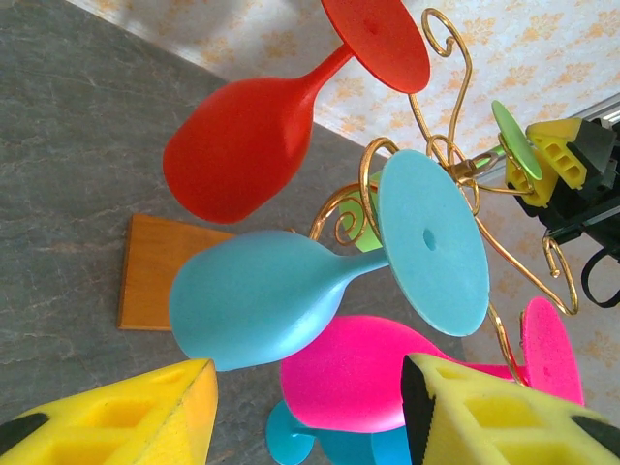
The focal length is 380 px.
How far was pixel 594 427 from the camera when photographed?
0.059 m

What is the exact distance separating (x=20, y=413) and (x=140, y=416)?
1.095 ft

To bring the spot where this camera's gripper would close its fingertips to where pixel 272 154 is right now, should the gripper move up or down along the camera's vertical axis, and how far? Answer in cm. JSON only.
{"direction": "up", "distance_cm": 8.2}

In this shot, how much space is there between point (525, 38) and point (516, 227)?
0.391 m

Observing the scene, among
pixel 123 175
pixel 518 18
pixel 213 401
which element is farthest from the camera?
pixel 518 18

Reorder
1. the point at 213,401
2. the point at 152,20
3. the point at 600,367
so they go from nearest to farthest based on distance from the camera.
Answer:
1. the point at 213,401
2. the point at 152,20
3. the point at 600,367

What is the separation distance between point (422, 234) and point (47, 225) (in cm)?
37.0

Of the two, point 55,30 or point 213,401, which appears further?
point 55,30

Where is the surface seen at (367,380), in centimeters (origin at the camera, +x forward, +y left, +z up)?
(23.9, -3.9, -9.2)

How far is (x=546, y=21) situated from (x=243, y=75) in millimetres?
449

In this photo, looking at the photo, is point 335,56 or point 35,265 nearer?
point 335,56

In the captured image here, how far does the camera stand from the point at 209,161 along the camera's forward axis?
23.9 centimetres

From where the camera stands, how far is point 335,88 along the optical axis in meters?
0.637

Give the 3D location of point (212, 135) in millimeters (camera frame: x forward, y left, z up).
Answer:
(231, 56, 60)

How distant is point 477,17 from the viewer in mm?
529

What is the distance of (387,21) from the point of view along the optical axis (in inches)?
7.23

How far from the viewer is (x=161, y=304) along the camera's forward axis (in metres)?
0.394

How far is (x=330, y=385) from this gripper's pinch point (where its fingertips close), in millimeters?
173

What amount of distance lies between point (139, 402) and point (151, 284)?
34.8 centimetres

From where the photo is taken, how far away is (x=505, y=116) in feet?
1.017

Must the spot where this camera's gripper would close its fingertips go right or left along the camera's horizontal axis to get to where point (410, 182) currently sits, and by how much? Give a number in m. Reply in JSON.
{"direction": "right", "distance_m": 0.040}

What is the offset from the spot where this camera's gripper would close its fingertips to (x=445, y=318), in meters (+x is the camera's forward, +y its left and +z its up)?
(0.040, -0.048, 0.005)

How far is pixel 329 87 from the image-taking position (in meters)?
0.634

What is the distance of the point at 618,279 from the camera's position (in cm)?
65.9

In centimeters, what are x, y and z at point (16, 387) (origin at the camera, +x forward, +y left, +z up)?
(31.5, 24.1, -12.9)

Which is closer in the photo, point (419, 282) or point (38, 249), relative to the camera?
point (419, 282)

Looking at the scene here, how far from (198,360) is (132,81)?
495 mm
